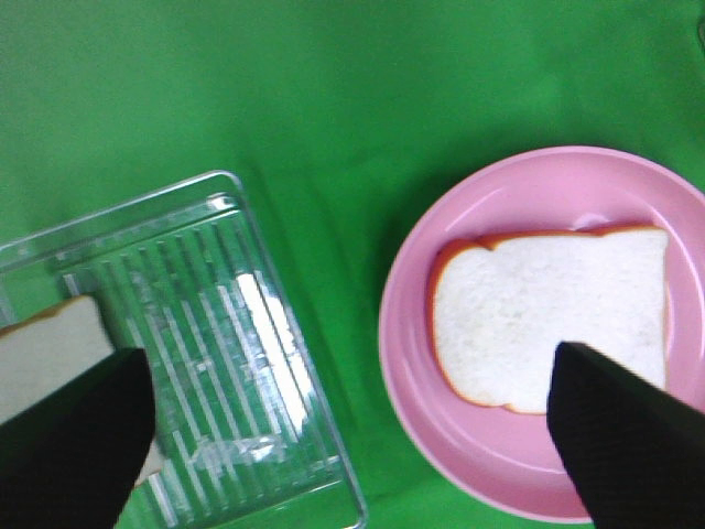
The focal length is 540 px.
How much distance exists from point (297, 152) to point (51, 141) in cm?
13.9

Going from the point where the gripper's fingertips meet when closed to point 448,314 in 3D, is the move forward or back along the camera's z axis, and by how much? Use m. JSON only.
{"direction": "forward", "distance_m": 0.184}

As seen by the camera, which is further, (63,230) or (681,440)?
(63,230)

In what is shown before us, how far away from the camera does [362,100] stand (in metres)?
0.31

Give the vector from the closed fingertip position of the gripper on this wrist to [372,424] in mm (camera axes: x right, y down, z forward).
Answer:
(14, 79, 208)

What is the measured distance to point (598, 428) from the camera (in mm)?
100

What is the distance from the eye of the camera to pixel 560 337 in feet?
1.01

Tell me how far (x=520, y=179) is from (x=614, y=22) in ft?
0.35

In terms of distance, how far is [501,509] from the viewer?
0.33m

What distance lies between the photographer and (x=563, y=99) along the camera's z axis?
0.32 m

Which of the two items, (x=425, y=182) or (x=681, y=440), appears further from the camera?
(x=425, y=182)

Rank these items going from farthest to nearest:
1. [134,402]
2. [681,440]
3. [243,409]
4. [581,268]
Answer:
[243,409] > [581,268] > [134,402] > [681,440]

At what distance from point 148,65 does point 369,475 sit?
27.2 centimetres

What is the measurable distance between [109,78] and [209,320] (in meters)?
0.15

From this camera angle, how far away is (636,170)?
0.976ft

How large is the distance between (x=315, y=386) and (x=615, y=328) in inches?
6.88

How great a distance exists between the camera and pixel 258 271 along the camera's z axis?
32.0 centimetres

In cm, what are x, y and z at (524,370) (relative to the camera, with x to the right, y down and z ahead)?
(9.8, 7.3, 30.6)

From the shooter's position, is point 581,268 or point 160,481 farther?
point 160,481

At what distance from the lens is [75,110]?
31.0cm

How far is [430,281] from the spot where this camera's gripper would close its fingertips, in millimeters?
196

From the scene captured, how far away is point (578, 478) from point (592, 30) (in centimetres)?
28.3

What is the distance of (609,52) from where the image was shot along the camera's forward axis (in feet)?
1.04

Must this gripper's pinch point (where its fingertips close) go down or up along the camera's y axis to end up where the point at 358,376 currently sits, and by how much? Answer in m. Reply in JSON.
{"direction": "down", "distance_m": 0.050}

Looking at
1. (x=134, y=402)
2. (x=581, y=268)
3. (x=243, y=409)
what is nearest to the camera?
(x=134, y=402)

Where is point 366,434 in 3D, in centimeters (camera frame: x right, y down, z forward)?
(1.0, 11.7, 32.9)

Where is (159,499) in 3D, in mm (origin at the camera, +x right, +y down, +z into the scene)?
(-114, 155, 328)
